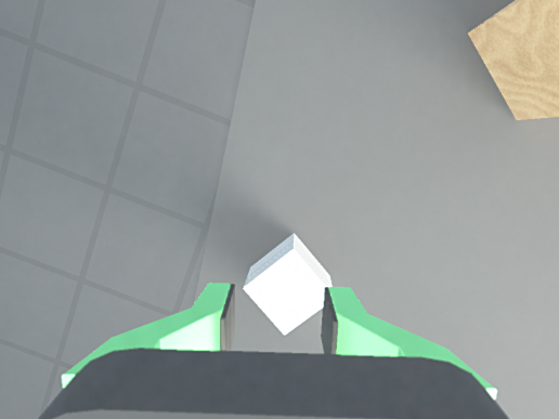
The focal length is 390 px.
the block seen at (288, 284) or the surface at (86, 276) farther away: The surface at (86, 276)
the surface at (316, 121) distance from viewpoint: 18.8 centimeters
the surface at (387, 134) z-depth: 18.8 centimeters
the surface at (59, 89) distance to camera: 19.1 centimeters
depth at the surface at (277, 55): 18.4 centimeters
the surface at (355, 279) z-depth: 20.2 centimeters
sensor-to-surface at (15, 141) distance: 19.7 centimeters
